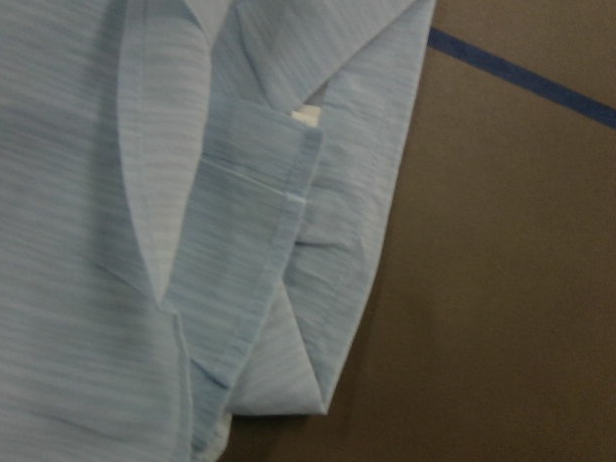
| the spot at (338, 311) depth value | 19.0 centimetres |
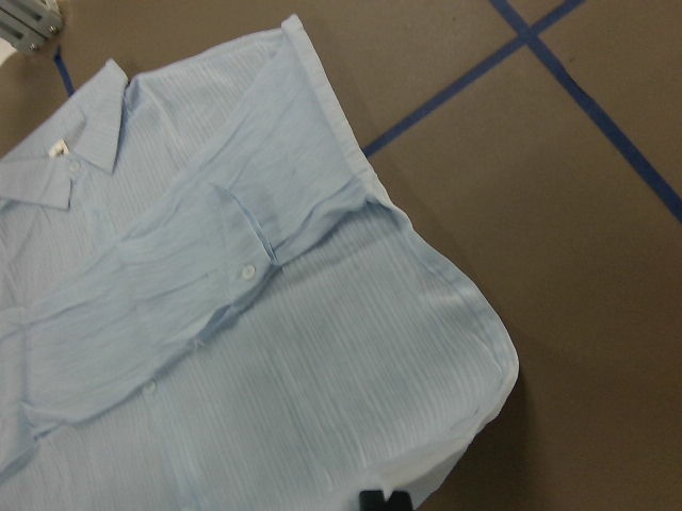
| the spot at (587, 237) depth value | 32.2 centimetres |
